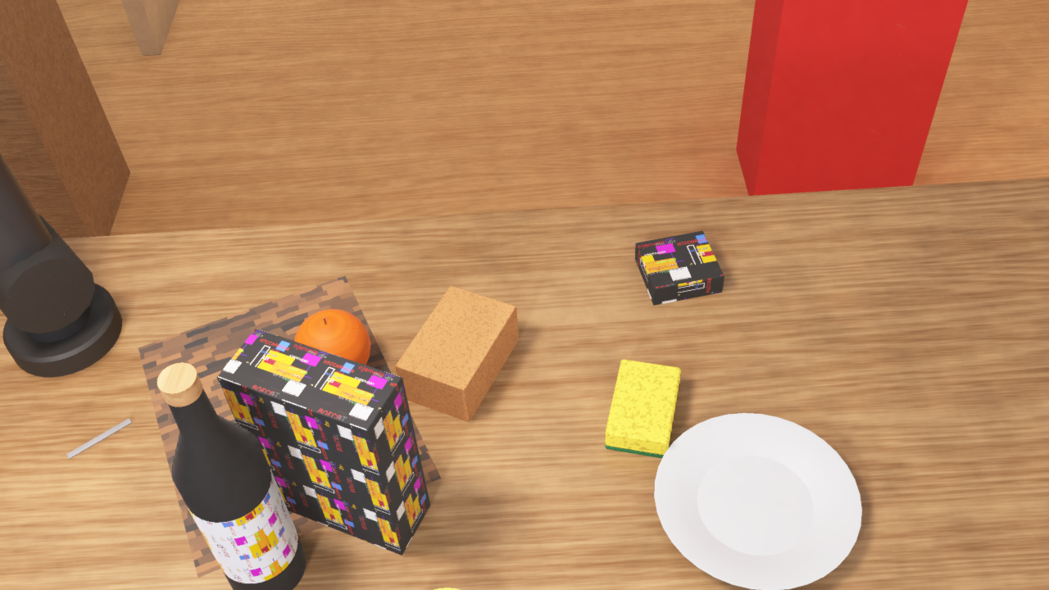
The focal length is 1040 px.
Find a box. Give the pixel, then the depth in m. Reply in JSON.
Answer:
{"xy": [678, 268], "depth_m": 1.224}

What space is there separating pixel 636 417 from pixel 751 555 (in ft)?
0.59

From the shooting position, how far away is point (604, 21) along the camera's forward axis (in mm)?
3228

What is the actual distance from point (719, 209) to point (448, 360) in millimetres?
439

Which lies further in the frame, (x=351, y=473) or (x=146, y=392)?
(x=146, y=392)

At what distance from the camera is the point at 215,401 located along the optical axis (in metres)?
1.16

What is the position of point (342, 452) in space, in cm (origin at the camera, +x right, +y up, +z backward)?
(-16.0, -13.9, -91.2)

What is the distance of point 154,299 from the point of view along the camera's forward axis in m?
1.27

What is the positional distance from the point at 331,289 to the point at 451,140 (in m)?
1.66

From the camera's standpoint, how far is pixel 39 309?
3.691 ft

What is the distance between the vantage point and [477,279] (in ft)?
4.16

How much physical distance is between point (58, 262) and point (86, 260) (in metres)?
0.22

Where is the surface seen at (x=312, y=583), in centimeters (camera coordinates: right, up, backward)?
(-20.5, -28.0, -100.4)

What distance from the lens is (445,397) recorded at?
1.11 meters

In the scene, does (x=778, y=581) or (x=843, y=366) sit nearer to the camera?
(x=778, y=581)

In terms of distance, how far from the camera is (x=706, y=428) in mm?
1083

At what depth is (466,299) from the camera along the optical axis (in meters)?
1.17

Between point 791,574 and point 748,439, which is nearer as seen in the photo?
point 791,574
